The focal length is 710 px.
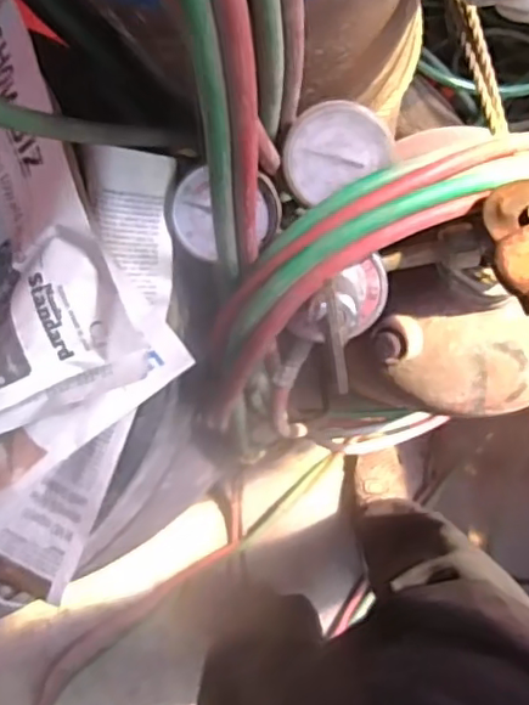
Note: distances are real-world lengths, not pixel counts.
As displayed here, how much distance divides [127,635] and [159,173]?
1185 millimetres

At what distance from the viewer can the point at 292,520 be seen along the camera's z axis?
1361mm

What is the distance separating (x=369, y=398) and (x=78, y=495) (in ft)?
1.616

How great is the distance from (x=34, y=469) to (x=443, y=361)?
0.291 m

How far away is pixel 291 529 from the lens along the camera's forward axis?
1360 millimetres

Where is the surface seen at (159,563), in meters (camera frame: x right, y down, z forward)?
(-0.183, 0.376, 1.424)

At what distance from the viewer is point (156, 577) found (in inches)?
56.05

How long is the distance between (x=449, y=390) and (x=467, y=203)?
187 millimetres

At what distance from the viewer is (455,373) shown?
0.542 meters

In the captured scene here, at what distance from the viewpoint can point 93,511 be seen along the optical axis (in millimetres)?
471

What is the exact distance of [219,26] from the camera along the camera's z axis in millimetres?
259

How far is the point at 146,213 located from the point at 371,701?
29.2cm

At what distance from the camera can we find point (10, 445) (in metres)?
0.460

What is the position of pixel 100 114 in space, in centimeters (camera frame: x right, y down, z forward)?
(-10.7, -16.0, 46.7)

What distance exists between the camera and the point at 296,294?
40.7 cm

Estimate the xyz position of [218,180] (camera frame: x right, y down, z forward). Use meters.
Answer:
(-0.022, -0.088, 0.351)

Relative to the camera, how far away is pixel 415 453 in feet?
4.365
